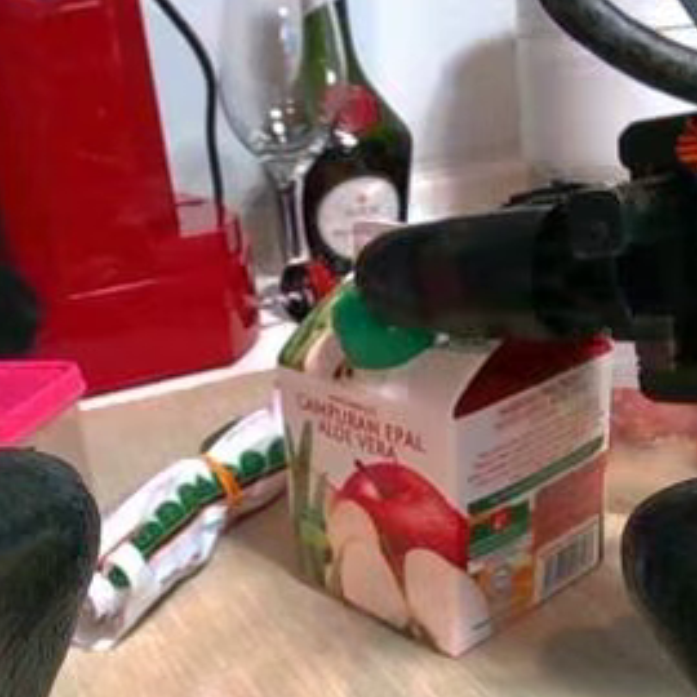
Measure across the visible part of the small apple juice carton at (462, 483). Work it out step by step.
Physical size: about 9.1 cm
Opposite edges: (288, 444), (600, 514)
Size in pixels = sqrt((600 - 288)^2 + (514 - 444)^2) = 320 px
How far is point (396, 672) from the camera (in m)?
0.276
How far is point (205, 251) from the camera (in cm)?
53.2
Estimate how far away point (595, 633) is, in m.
0.283
